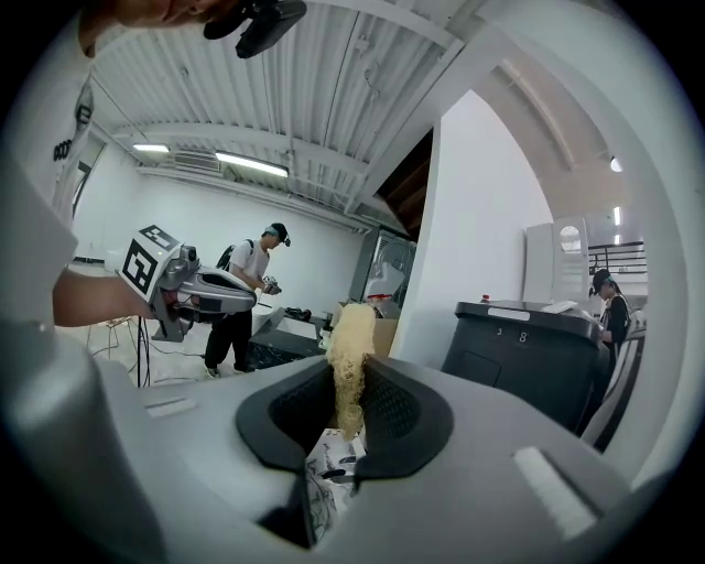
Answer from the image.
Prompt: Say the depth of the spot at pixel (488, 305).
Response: Approximately 42.7 centimeters.

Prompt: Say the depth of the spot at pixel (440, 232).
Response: Approximately 81.7 centimeters.

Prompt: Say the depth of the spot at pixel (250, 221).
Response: Approximately 305.3 centimeters.

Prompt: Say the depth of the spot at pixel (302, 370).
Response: Approximately 7.8 centimeters.

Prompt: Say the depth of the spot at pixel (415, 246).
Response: Approximately 186.3 centimeters.

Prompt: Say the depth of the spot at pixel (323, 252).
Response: Approximately 342.1 centimeters.

